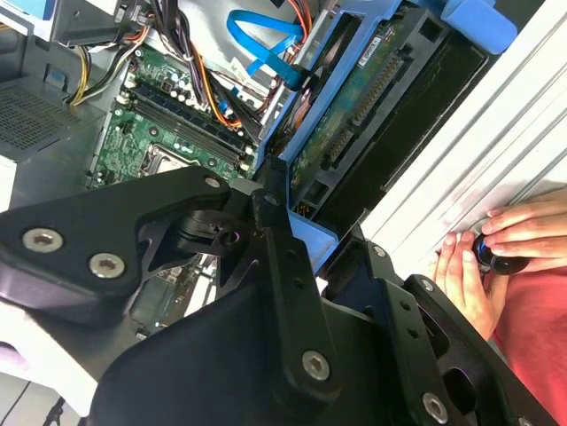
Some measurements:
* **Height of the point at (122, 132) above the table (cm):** 2.0
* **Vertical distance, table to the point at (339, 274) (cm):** 30.3
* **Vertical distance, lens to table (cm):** 40.8
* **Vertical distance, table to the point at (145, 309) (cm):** 11.8
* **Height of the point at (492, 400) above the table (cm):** 35.5
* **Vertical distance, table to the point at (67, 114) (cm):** 4.6
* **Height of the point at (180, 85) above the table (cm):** 2.1
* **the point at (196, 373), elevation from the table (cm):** 37.0
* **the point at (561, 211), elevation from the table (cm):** 5.1
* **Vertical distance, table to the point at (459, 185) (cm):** 0.0
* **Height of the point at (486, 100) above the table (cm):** 0.0
